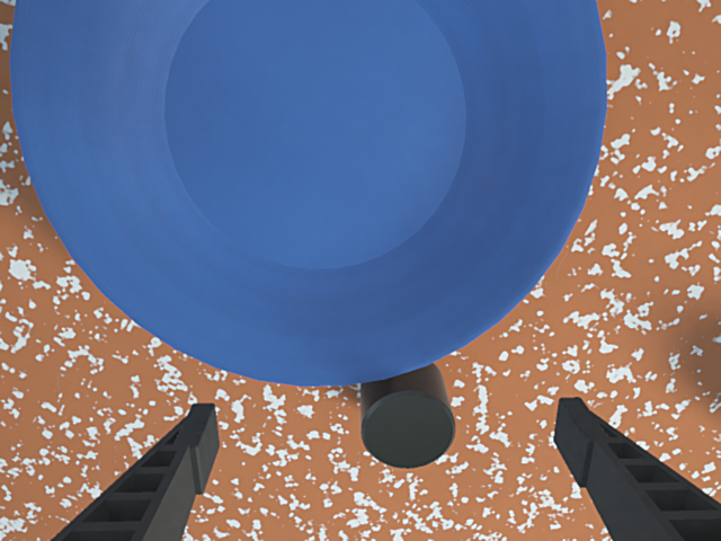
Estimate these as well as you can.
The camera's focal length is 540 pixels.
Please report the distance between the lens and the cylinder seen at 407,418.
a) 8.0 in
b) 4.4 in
a)

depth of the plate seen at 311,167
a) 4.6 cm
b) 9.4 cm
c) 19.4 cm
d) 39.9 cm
c)

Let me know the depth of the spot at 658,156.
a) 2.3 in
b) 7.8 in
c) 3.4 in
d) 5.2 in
b)

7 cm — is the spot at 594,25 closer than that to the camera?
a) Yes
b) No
b)

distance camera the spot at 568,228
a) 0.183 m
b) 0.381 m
a)

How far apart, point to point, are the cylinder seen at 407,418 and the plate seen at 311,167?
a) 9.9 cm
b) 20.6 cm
a)

